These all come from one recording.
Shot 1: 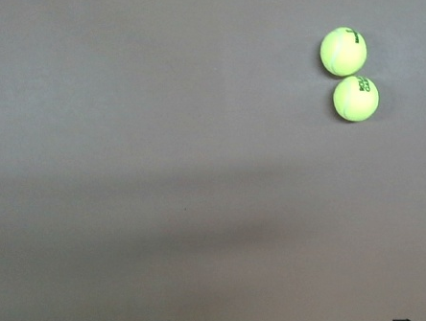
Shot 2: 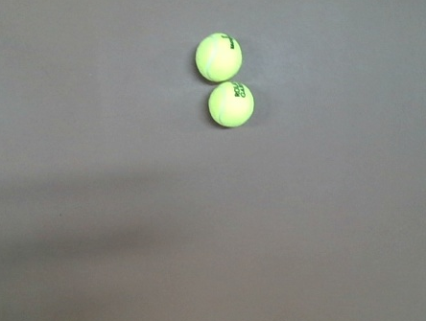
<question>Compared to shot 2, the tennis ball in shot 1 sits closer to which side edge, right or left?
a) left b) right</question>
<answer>b)</answer>
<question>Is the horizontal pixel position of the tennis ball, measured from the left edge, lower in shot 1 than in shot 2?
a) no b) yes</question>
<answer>a)</answer>
